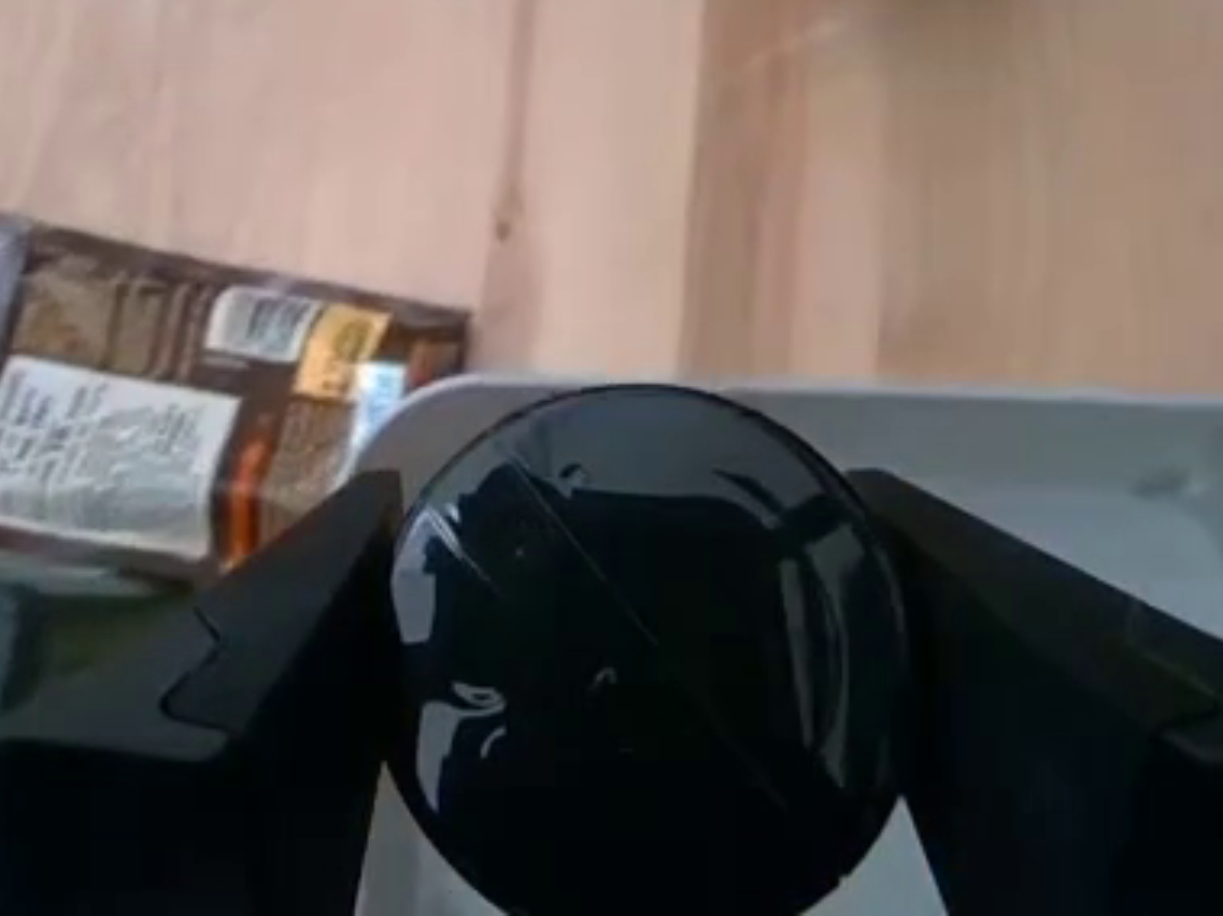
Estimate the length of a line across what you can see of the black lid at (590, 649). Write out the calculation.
Real span ≈ 3.8 cm
Edge pixels: (406, 647), (906, 654)
Span in the image = sqrt((906 - 406)^2 + (654 - 647)^2) = 500 px
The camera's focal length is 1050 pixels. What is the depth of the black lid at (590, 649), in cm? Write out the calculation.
Distance from the camera = focal length * real span / span in the image = 1050 * 3.8 / 500 = 8.0 cm
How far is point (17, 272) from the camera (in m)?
0.256
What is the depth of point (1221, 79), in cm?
25.7
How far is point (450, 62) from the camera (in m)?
0.266
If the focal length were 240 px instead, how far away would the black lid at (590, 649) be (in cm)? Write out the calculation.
Distance from the camera = focal length * real span / span in the image = 240 * 3.8 / 500 = 1.8 cm
